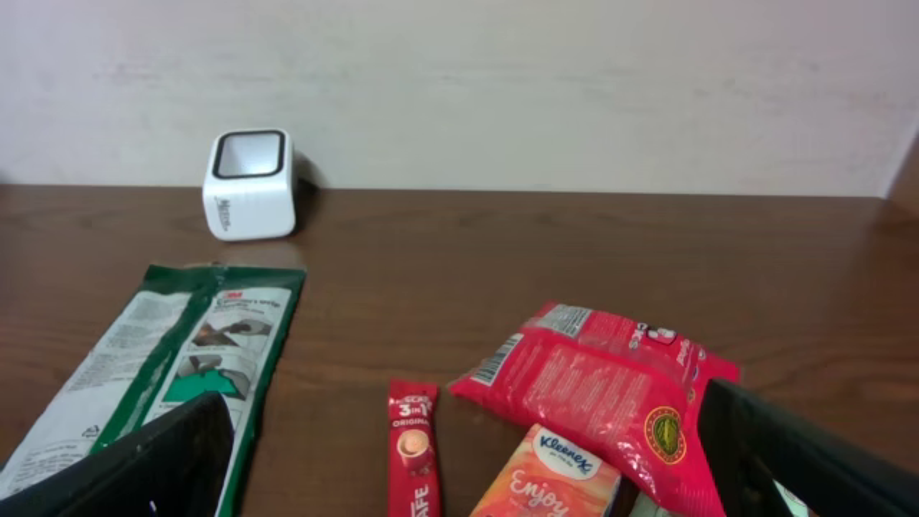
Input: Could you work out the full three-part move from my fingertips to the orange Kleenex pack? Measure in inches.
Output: 2.0 inches right / 5.0 inches down / 3.6 inches forward
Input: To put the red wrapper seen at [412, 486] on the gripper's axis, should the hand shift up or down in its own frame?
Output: down
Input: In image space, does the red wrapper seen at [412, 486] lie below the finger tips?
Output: yes
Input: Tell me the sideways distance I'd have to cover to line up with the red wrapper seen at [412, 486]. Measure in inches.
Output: 0.9 inches left
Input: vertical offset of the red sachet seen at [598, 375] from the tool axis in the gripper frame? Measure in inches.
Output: 4.2 inches down
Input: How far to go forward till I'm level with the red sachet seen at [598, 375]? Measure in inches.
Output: 5.9 inches
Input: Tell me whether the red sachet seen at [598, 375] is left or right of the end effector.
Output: right
